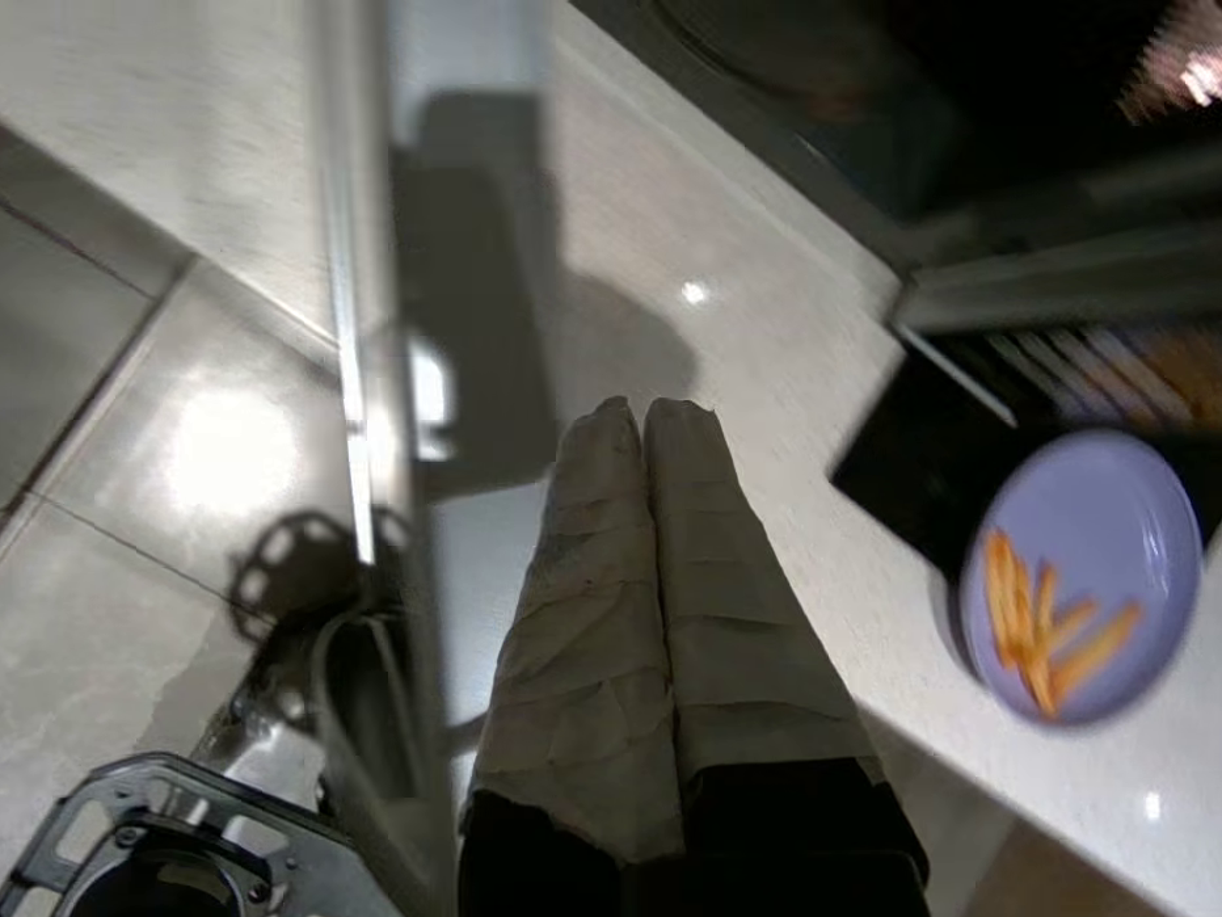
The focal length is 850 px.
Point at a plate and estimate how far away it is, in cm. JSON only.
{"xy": [1088, 509], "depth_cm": 57.1}
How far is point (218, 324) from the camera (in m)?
1.145
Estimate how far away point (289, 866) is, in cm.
46.3
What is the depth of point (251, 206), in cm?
41.8
